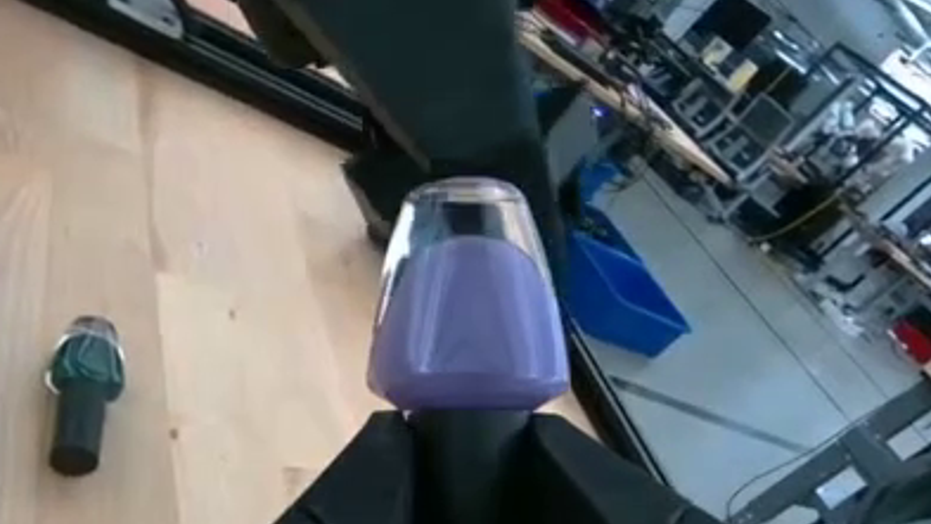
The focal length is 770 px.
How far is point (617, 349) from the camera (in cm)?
305.1
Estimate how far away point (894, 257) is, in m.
4.65
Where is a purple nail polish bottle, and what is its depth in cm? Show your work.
Pixel: (470, 323)
Endpoints: (469, 179), (469, 409)
Apparent size = 409 - 179 = 230 px
Actual size ≈ 3.2 cm
Distance = focal length * actual size / apparent size = 770 * 3.2 / 230 = 10.7 cm
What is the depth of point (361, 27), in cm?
10.5
